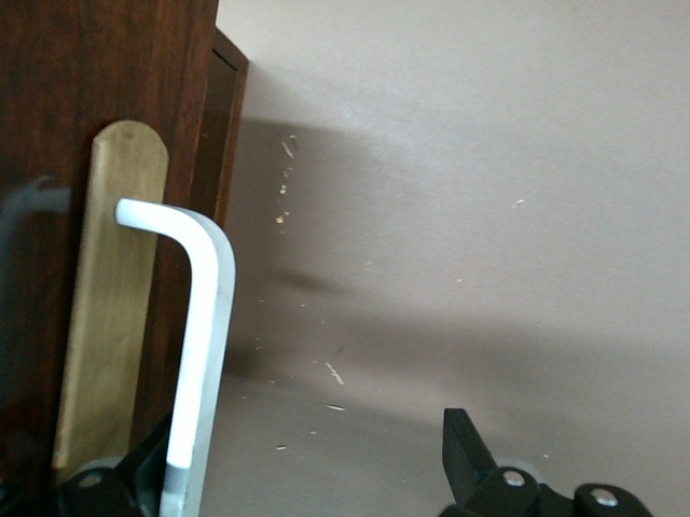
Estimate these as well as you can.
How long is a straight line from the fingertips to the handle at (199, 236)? 9.4 centimeters.
